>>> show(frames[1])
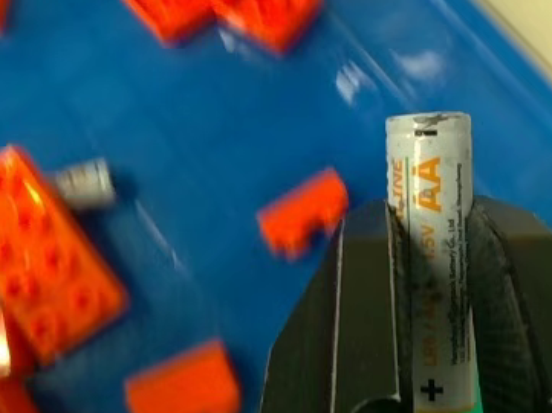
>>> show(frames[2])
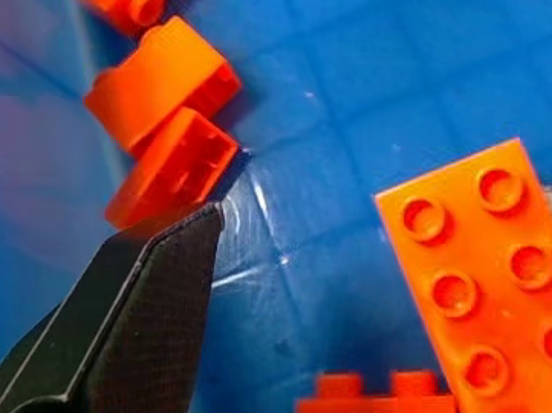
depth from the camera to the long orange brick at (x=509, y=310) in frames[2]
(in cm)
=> 11.3 cm
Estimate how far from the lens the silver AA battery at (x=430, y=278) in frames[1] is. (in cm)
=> 9.0 cm
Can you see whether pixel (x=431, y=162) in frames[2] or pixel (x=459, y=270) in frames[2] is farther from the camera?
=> Pixel (x=431, y=162) in frames[2]
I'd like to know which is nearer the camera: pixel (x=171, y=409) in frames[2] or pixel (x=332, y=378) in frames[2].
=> Pixel (x=171, y=409) in frames[2]
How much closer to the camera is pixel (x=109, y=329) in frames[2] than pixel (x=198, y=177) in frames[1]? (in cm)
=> 15.1 cm
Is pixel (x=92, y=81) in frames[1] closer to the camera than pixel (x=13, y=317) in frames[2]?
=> No
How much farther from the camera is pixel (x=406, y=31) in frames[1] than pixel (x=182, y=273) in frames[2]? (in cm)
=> 12.7 cm
